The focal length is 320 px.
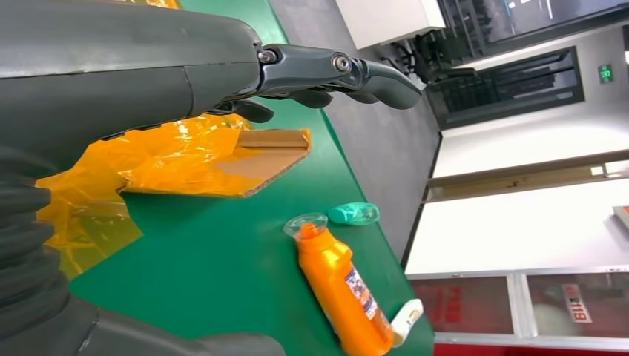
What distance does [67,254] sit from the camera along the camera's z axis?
0.780 ft

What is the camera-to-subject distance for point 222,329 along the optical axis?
348 millimetres
